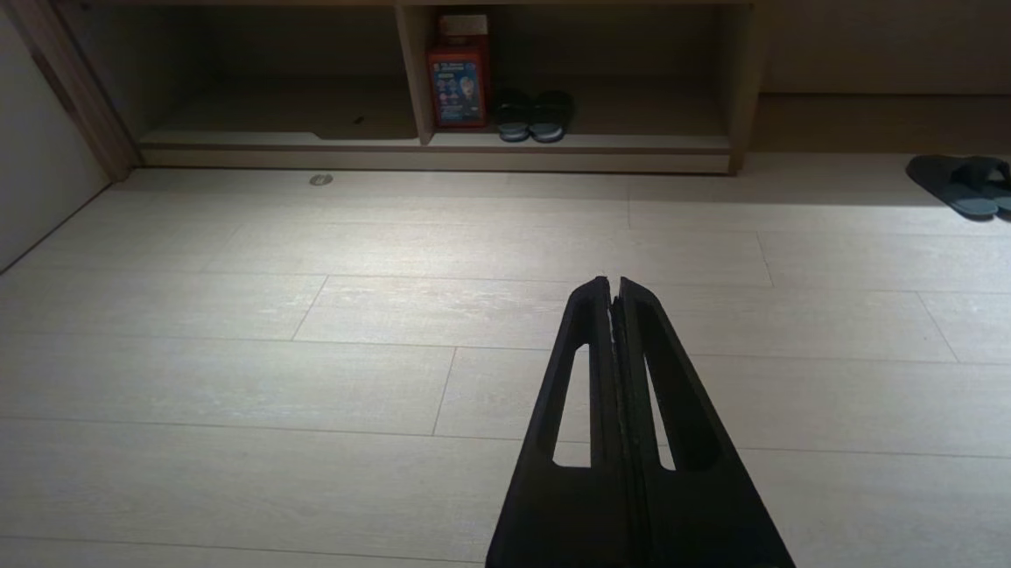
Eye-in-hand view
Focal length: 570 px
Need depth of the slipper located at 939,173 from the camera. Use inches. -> 54.8 in.
